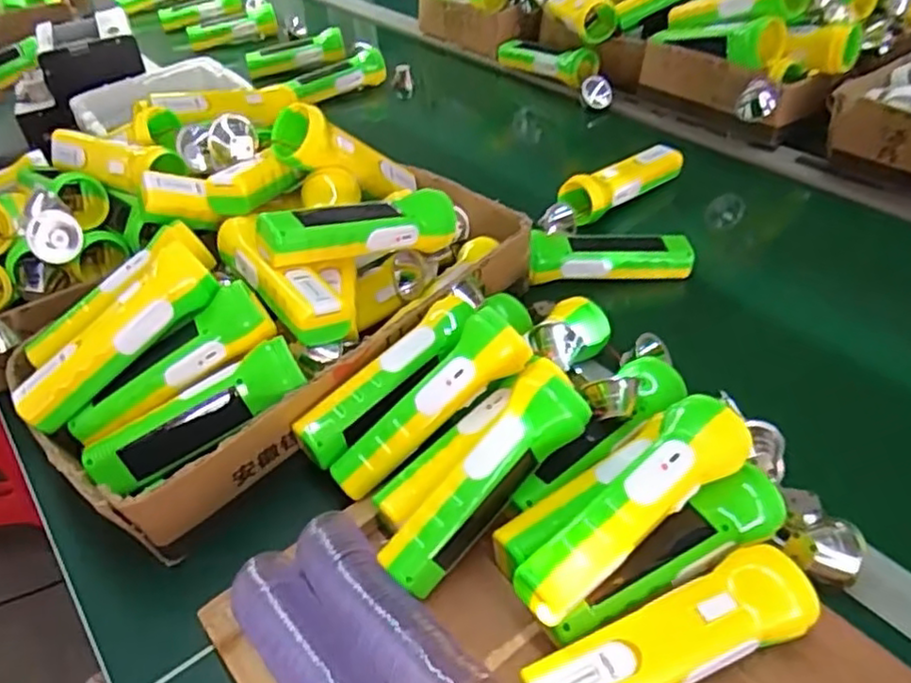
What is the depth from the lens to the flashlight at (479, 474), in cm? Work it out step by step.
Opposite edges: (570, 383), (390, 574)
Real size parallel to the image plane ≈ 16.9 cm
Apparent size = √((570 − 390)² + (574 − 383)²) = 262 px
Focal length ≈ 670 px
Distance = focal length × real size / apparent size = 670 × 16.9 / 262 = 43.2 cm
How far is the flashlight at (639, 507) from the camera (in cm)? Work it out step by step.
Opposite edges: (520, 598), (737, 410)
Real size parallel to the image plane ≈ 16.6 cm
Apparent size = √((737 − 520)² + (598 − 410)²) = 287 px
Distance = focal length × real size / apparent size = 670 × 16.6 / 287 = 38.8 cm
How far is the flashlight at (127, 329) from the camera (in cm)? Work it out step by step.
Opposite edges: (15, 411), (208, 250)
Real size parallel to the image plane ≈ 18.2 cm
Apparent size = √((208 − 15)² + (411 − 250)²) = 251 px
Distance = focal length × real size / apparent size = 670 × 18.2 / 251 = 48.6 cm
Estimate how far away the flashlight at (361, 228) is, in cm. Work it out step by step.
Opposite edges: (261, 247), (463, 216)
Real size parallel to the image plane ≈ 16.4 cm
Apparent size = √((463 − 261)² + (247 − 216)²) = 204 px
Distance = focal length × real size / apparent size = 670 × 16.4 / 204 = 53.9 cm
